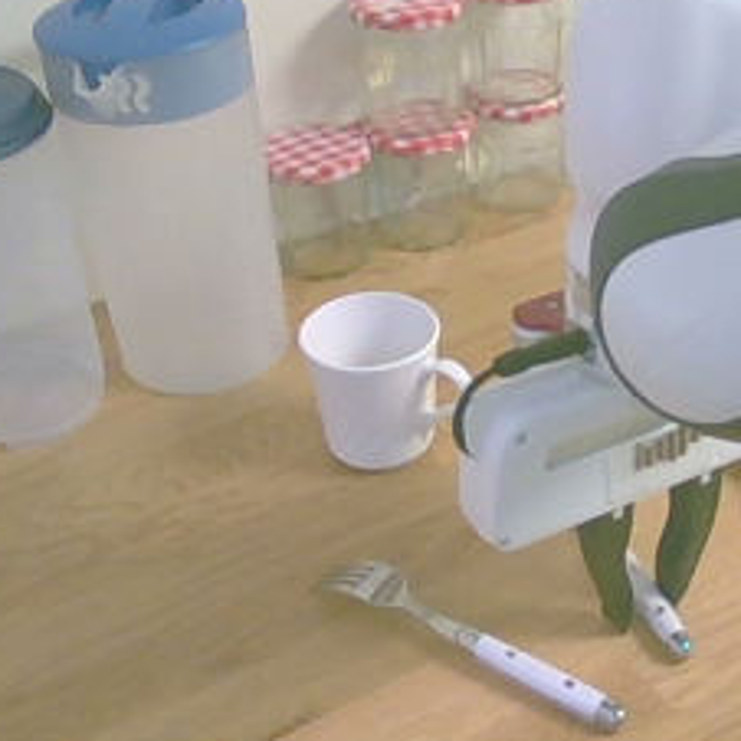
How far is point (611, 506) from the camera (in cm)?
62.1
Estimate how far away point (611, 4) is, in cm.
48.3
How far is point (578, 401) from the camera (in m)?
0.565
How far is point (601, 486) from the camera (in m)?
0.599
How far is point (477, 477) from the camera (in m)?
0.575
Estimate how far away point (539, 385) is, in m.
0.567
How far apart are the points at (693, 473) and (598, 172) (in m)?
0.179
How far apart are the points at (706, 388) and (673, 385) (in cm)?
1.2
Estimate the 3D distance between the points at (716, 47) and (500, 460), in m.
0.195
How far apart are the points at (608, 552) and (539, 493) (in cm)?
7.3
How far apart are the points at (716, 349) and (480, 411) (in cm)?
17.4
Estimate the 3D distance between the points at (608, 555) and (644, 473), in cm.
5.3
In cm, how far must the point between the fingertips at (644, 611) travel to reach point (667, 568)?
2.6
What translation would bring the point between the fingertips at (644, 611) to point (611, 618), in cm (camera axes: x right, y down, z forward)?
-1.9, 0.0, -2.2
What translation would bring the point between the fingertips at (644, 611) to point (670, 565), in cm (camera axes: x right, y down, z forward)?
1.4, -2.5, -0.5
